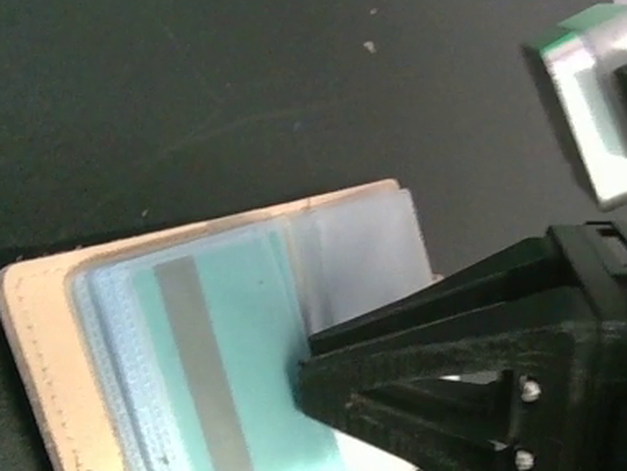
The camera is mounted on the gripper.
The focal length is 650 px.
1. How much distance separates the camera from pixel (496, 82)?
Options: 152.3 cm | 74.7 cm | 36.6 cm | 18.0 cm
36.6 cm
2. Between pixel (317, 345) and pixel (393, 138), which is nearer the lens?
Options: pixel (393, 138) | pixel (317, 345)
pixel (317, 345)
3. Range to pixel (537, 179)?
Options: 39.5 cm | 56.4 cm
39.5 cm
